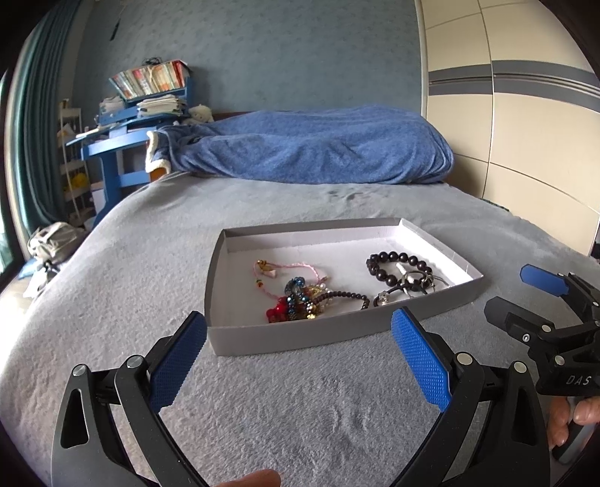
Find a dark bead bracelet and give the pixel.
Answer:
(392,256)

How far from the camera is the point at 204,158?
2.674ft

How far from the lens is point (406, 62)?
1.378m

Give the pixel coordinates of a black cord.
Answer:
(416, 280)

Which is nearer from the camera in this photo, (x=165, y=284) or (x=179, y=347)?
(x=179, y=347)

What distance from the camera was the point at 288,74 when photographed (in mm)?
1347

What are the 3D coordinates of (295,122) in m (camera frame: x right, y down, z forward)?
(-0.023, -0.611, 1.015)

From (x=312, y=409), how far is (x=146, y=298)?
0.209 metres

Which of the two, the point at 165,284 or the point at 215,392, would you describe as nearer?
the point at 215,392

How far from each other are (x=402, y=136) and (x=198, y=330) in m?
1.075

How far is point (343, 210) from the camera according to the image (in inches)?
19.87

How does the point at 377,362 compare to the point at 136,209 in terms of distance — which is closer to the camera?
the point at 377,362

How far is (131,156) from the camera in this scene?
1.363 metres

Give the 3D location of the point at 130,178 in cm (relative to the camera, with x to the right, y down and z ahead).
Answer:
(-126.3, -51.3, 133.0)

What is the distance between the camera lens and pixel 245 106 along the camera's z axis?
55.44 inches

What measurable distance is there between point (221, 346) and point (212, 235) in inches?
10.15

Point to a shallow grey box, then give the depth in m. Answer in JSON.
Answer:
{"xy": [338, 330], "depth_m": 0.172}

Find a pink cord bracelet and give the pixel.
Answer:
(296,265)

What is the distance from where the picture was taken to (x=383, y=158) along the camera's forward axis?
0.883 metres

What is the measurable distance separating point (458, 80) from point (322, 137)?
1.399 metres

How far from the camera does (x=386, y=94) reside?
1516 millimetres
